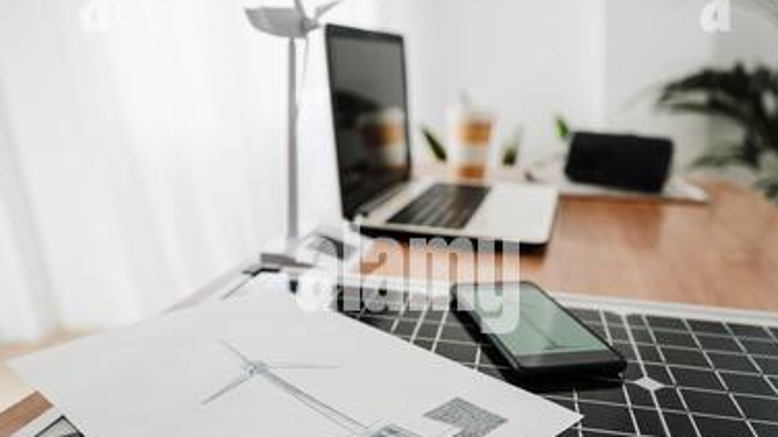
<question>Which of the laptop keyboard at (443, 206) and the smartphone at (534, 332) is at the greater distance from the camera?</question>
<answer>laptop keyboard</answer>
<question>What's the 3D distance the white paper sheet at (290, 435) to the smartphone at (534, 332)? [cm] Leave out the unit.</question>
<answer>18.0</answer>
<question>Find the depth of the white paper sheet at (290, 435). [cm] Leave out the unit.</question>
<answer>34.3</answer>
